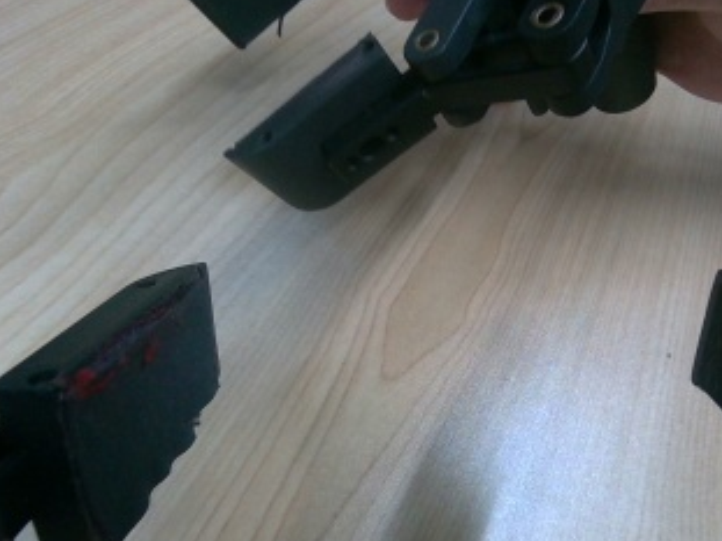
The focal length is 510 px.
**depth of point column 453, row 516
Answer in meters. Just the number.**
0.128

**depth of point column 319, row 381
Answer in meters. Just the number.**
0.144

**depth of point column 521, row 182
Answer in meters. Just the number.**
0.199

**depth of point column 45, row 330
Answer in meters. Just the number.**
0.142

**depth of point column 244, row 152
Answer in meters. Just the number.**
0.105

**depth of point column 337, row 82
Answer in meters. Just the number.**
0.098

